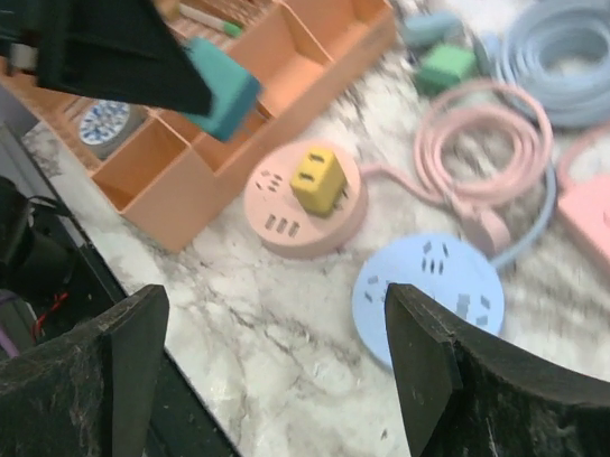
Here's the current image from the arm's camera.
Q: If I jog the gripper right, will it be heading toward the round blue power strip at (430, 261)? Answer yes or no.
A: yes
Q: Tell me if the fingertips are on the left or right side of the yellow plug at (317, 183) as seen in the image.
A: left
Q: moving the gripper 40cm forward: do the fingertips end up past the teal plug at (231, 82)? Answer yes or no.
A: yes
Q: Should the robot shift its gripper right or left to make more space between the gripper and the teal plug at (231, 82)?
A: right
Q: As the frame is displayed, does the yellow plug at (317, 183) sit down or up from the teal plug at (231, 82)?
A: down
Q: To reach the round blue power strip in this image, which way should the yellow plug at (317, 183) go vertically?
A: down
